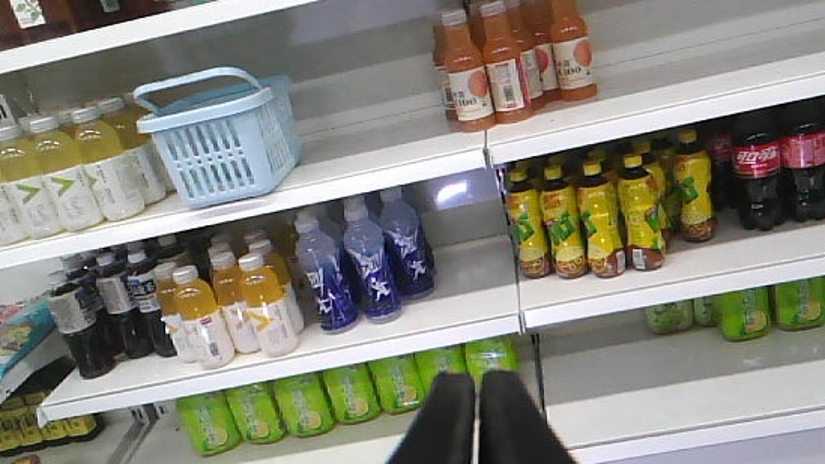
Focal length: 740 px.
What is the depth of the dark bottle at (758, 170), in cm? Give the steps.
Physical size ≈ 7.4 cm
Edges: (734, 172), (778, 169)
Size in the image = √((778 - 734)² + (172 - 169)²) = 44 px
Distance = focal length · physical size / size in the image = 740 · 7.4 / 44 = 124.5 cm
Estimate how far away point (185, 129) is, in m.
1.123
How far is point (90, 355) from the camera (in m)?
1.394
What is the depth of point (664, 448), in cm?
127.8
